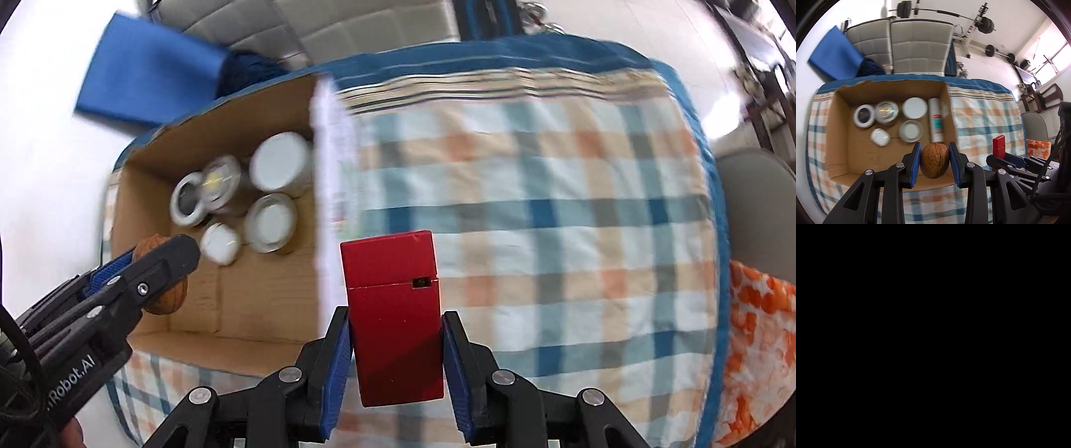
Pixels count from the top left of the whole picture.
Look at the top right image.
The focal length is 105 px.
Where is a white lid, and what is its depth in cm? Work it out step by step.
Position in the image: (914, 108)
Endpoints: (902, 111), (926, 104)
Apparent span = sqrt((926 - 902)^2 + (111 - 104)^2) = 25 px
Actual span: about 7.9 cm
Distance from the camera = focal length * actual span / apparent span = 105 * 7.9 / 25 = 33.2 cm
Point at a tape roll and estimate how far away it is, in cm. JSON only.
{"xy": [864, 116], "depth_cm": 28.3}
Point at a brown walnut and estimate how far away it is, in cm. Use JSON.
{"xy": [934, 160], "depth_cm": 9.8}
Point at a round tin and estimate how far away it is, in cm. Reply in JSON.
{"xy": [910, 131], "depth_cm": 30.7}
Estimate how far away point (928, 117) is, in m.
0.36
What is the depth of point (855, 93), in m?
0.25
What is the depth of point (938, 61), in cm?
74.7
